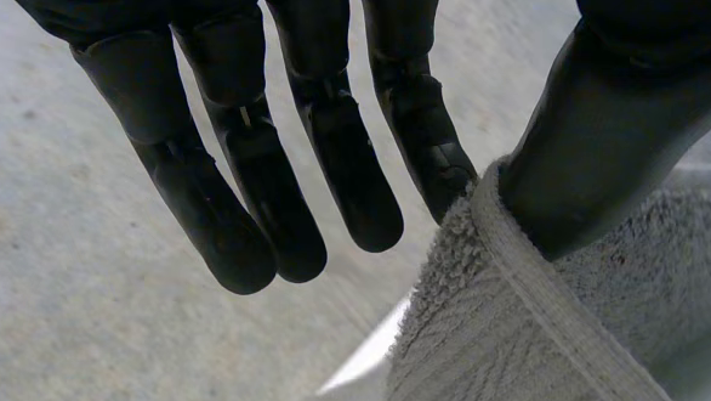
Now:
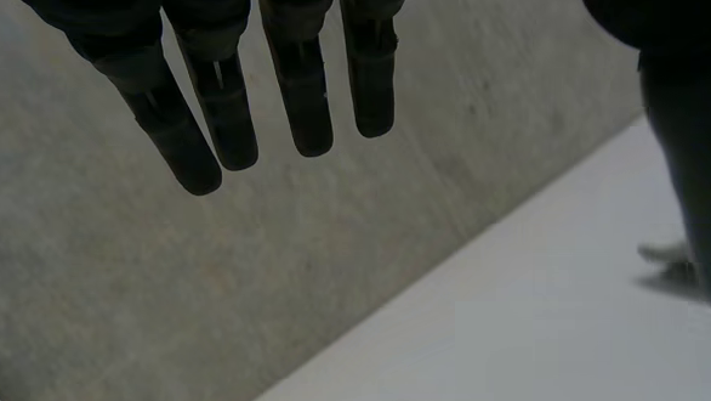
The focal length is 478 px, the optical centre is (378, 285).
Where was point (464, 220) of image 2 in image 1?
[362, 314]
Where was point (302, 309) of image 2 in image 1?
out of view
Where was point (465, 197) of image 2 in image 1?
[358, 292]
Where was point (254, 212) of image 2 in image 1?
[147, 347]
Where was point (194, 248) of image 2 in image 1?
[87, 397]
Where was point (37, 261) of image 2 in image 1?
out of view
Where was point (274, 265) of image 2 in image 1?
[177, 397]
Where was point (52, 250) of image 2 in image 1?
out of view
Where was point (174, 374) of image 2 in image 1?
out of view
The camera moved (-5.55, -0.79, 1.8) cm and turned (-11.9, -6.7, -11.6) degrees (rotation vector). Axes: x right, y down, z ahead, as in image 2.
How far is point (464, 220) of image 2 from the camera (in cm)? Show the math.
Same point in image 1: (362, 314)
Lens distortion: small
Corrected for the turn = (362, 314) rotated by (11.9, 6.7, 11.6) degrees = (422, 217)
Shift in x = 422 − 464 = -42 px
Pixels from centre = 422 − 378 = 44 px
Depth = (focal length × move right − pixels from centre × move ahead) / shift = (478 × (-5.55) − 44 × 1.8) / (-42) = (-2652.9 − 79.2) / (-42) = -2732.1 / (-42) = 65.0 cm
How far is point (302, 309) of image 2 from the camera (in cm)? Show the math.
Same point in image 1: out of view, so can't triangulate
Depth by eye ≈ 60.8 cm
